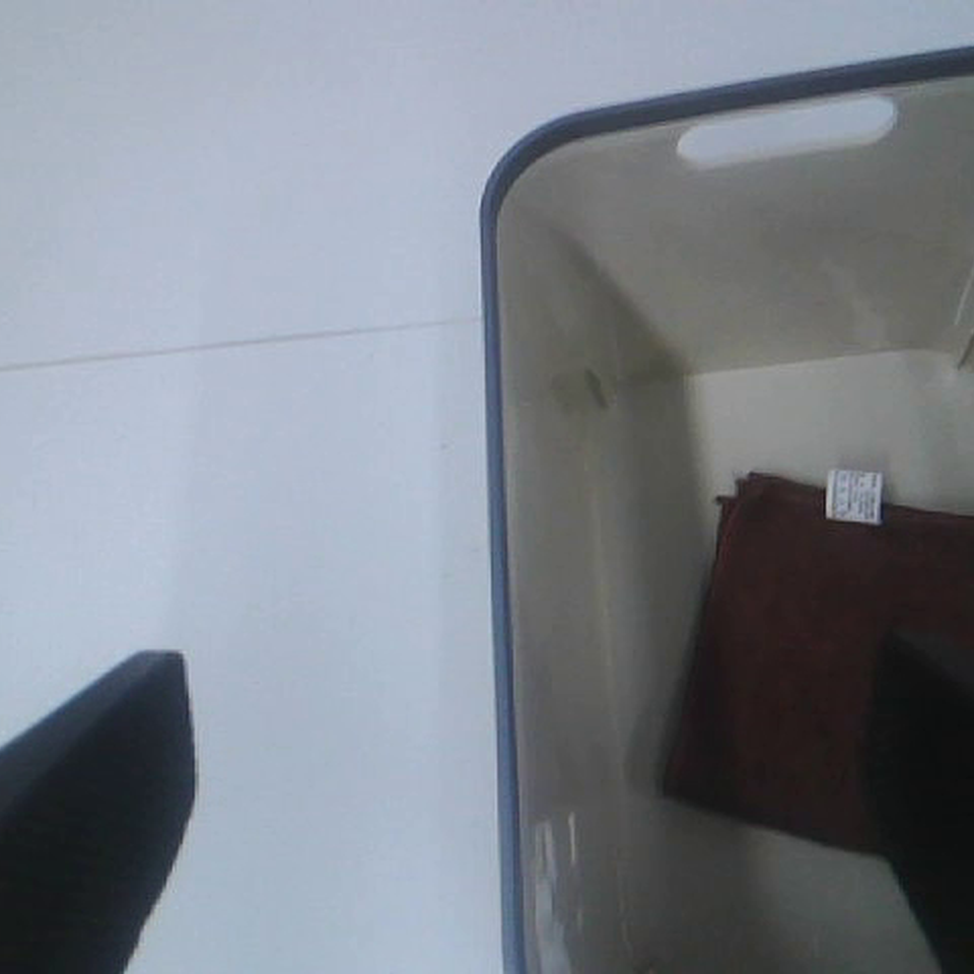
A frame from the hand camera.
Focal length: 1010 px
The approach depth from the fingertips to the folded dark red towel at (845,650) is about 32.2 centimetres.
To reach the folded dark red towel at (845,650), the hand has to go right.
